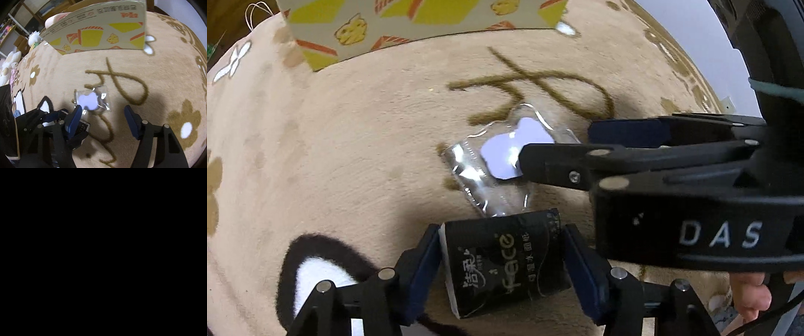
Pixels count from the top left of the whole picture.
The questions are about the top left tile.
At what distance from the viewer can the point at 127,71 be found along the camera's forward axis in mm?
139

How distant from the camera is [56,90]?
0.182 m

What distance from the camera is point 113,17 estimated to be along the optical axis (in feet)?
0.286

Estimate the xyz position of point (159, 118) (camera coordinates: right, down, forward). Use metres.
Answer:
(0.092, 0.054, 0.100)

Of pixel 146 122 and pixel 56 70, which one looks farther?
pixel 56 70

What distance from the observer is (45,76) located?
0.718ft

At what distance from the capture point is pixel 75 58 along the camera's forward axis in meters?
0.193

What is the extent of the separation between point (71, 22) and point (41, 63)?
0.266 metres

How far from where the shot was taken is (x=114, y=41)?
14.1 cm

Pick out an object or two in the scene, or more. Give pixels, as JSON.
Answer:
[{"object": "pink soft roll", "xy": [55, 19]}]

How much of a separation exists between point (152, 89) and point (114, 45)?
0.373 ft

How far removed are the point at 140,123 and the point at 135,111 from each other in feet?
0.153

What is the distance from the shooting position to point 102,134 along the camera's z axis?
4.82 inches

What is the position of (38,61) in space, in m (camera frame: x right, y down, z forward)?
(-0.321, -0.117, 0.284)

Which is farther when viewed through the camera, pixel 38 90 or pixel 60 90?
pixel 38 90

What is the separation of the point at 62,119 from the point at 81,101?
51 millimetres

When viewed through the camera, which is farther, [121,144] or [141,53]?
[141,53]

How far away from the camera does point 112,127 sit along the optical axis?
12.1 centimetres
